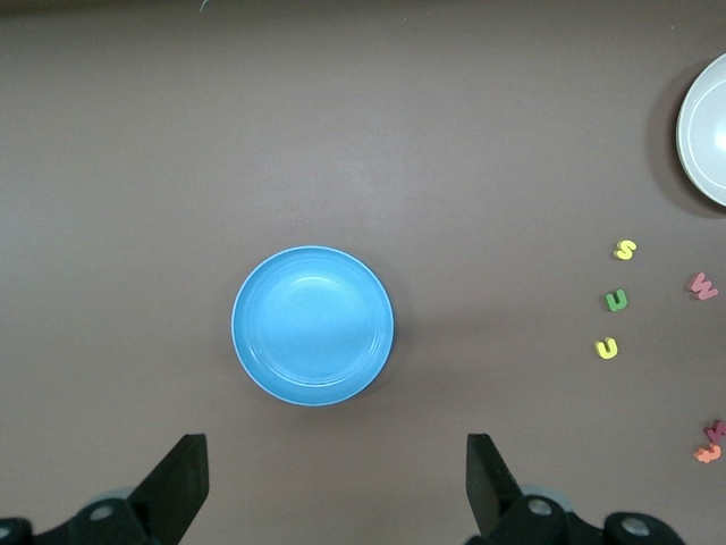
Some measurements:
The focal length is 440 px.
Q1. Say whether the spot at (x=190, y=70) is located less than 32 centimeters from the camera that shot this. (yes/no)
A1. no

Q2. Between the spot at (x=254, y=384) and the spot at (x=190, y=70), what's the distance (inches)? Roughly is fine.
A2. About 16 inches apart.

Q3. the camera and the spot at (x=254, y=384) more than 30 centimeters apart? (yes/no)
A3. yes

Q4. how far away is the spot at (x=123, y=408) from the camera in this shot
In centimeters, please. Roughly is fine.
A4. It's 56 centimeters away.

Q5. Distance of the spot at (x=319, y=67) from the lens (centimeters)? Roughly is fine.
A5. Roughly 53 centimeters.

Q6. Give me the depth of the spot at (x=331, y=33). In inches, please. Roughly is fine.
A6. Around 21 inches.

